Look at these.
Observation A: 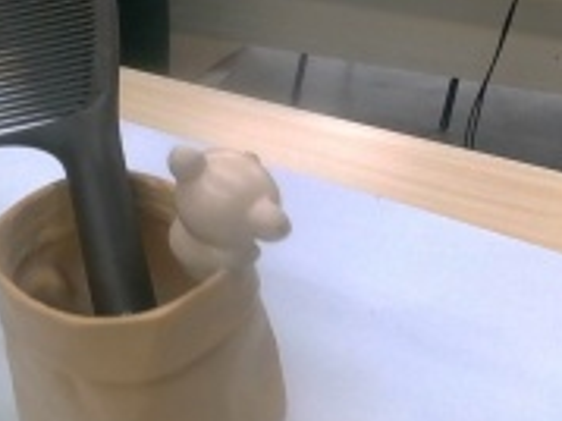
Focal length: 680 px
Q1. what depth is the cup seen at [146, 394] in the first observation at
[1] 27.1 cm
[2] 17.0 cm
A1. [2]

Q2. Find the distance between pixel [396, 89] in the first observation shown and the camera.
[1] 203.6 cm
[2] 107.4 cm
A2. [1]

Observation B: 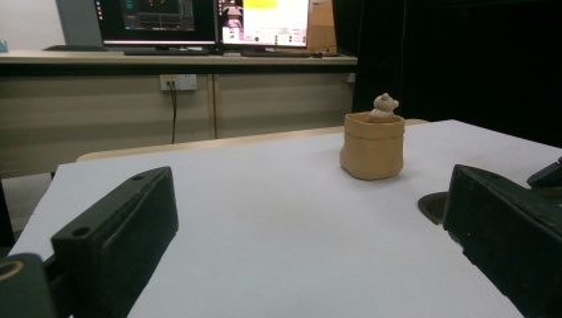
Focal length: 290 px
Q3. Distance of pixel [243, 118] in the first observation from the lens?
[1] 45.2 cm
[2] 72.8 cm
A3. [1]

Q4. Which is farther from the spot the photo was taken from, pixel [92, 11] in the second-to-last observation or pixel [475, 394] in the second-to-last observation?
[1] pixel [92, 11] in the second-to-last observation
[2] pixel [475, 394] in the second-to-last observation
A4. [2]

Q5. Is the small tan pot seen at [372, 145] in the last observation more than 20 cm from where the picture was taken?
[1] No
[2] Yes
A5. [2]

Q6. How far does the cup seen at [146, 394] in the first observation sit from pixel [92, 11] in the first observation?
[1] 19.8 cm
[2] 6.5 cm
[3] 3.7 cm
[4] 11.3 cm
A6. [4]

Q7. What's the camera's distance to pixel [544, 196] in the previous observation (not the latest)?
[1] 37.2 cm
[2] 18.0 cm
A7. [1]

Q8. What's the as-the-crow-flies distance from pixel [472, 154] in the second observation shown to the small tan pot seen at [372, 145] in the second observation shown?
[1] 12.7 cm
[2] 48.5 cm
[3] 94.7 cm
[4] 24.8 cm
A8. [4]

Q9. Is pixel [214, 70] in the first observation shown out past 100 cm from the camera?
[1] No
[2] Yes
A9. [2]

